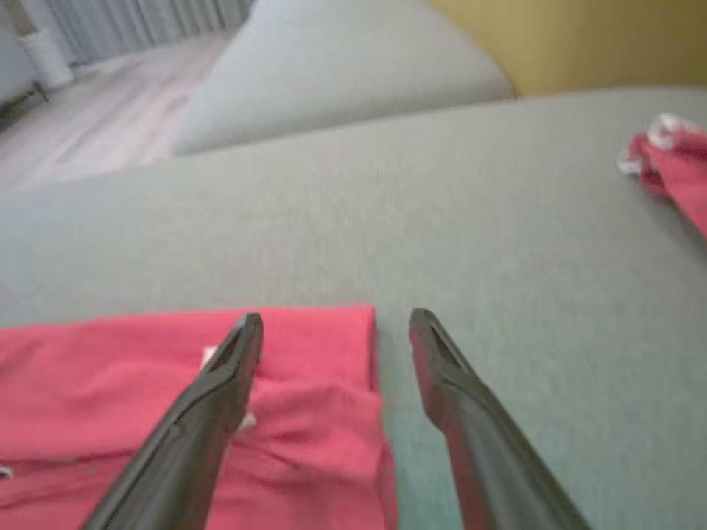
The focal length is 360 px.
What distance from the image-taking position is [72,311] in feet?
0.76

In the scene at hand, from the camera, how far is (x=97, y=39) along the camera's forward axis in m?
3.15

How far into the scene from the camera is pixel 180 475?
5.7cm

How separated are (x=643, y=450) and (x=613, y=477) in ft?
0.06

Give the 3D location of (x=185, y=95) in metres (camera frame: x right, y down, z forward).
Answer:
(-0.893, -0.903, 1.940)

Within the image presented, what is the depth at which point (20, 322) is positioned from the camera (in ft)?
0.76

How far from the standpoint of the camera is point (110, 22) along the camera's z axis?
10.118 ft

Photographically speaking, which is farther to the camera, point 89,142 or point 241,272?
point 89,142

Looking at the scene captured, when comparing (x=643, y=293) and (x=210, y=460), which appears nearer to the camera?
(x=210, y=460)

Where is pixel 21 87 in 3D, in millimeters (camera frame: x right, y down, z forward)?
(-2134, -1150, 2218)

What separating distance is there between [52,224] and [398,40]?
2.020ft

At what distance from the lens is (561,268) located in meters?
0.21

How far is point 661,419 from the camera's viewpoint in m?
0.15

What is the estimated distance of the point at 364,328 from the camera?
6.79 inches

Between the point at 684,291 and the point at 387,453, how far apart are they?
0.578ft

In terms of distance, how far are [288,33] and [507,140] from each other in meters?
0.71

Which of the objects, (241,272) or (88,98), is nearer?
(241,272)

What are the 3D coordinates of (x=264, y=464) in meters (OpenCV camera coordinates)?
(-0.035, 0.079, 0.135)

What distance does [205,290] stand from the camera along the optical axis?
22.7 cm

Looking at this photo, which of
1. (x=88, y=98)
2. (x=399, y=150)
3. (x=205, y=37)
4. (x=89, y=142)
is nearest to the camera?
(x=399, y=150)

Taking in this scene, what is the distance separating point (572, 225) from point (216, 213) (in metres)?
0.25

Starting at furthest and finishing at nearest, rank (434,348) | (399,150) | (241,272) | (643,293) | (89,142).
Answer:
(89,142) → (399,150) → (241,272) → (643,293) → (434,348)

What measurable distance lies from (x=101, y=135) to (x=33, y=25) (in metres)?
1.74
